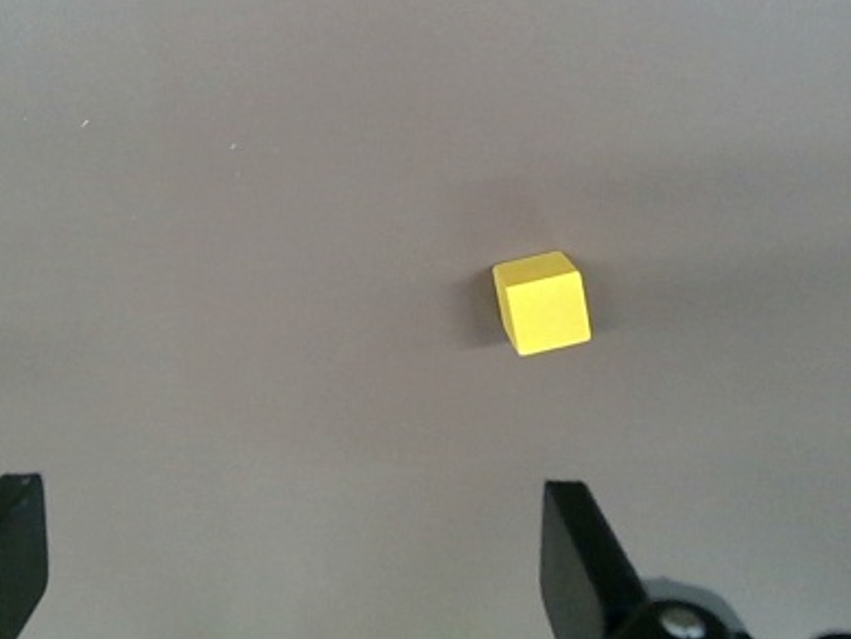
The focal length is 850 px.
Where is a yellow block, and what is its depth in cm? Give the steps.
Pixel: (543, 311)
Edge pixels: (533, 258), (553, 350)
Span in the image = sqrt((553 - 533)^2 + (350 - 258)^2) = 94 px
Physical span ≈ 6.3 cm
Depth = focal length * physical span / span in the image = 850 * 6.3 / 94 = 57.0 cm
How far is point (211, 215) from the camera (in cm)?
57.8
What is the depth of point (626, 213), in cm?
58.6
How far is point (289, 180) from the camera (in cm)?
57.4
